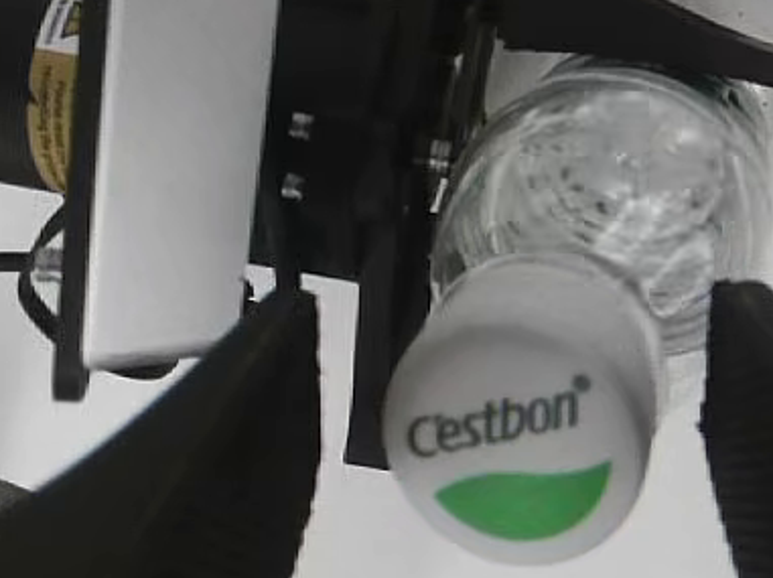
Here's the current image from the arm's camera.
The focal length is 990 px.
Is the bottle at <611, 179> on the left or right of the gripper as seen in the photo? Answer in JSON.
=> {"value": "right"}
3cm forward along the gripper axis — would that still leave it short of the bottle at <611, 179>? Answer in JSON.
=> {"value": true}
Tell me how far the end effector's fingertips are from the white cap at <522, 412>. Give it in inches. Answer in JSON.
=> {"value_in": 0.4}
